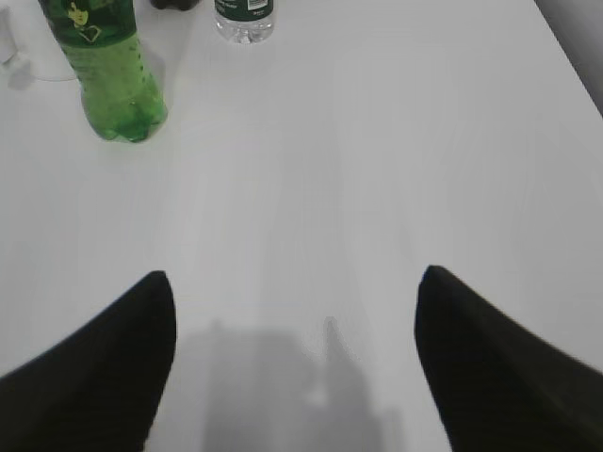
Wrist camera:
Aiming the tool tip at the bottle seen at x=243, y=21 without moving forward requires 0.042 m left and 0.055 m up.
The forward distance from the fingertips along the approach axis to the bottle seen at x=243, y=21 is 0.341 m.
